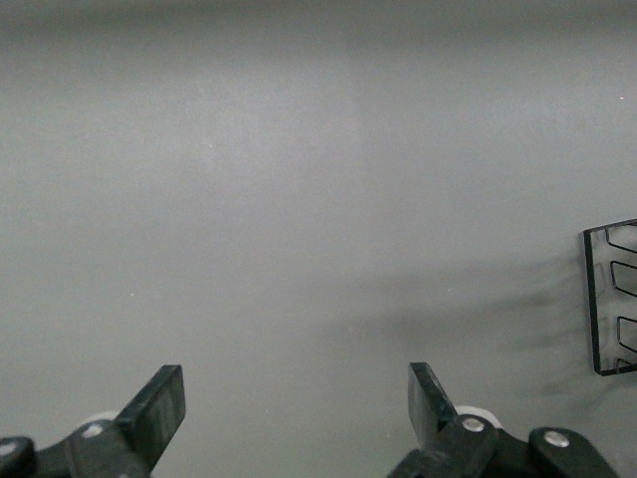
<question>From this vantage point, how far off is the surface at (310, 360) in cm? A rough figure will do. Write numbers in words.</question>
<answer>fifty-eight centimetres</answer>
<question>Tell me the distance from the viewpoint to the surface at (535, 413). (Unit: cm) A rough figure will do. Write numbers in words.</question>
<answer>fifty-nine centimetres</answer>
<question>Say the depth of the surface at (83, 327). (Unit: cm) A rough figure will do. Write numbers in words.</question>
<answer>fifty-eight centimetres</answer>
